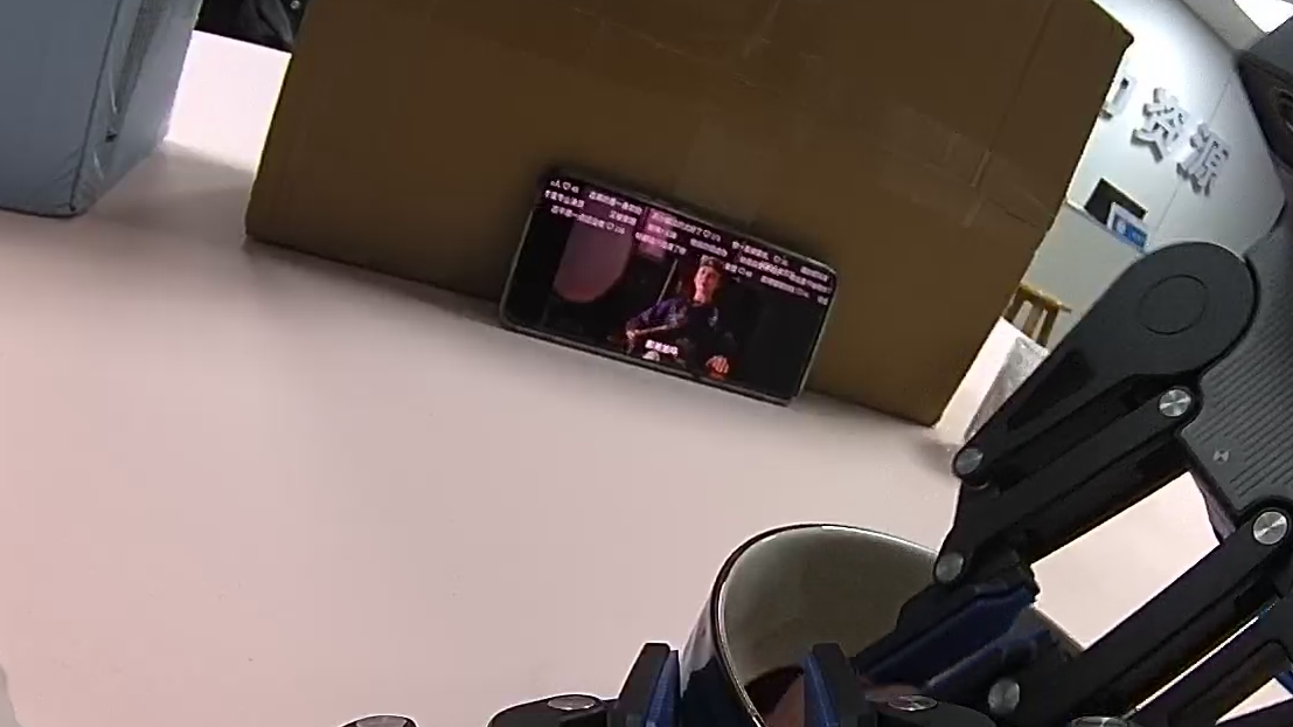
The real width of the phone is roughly 8 cm.
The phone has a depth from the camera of 45 cm.
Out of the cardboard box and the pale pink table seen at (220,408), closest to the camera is the pale pink table.
